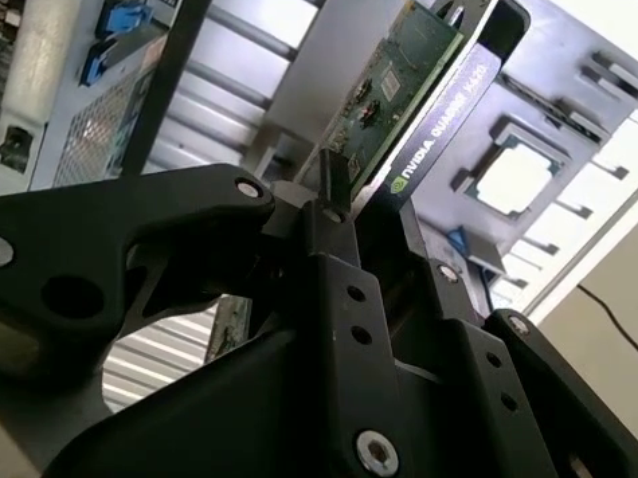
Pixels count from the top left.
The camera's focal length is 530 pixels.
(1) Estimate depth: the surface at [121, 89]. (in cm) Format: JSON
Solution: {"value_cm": 28.4}
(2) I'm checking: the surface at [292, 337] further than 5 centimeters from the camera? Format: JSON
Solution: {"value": true}
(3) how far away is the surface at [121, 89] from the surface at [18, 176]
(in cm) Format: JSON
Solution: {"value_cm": 9.0}
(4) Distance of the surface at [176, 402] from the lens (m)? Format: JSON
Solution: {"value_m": 0.066}
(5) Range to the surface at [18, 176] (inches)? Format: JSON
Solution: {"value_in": 8.4}
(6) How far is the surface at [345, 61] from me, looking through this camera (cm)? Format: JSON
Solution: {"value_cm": 34.3}
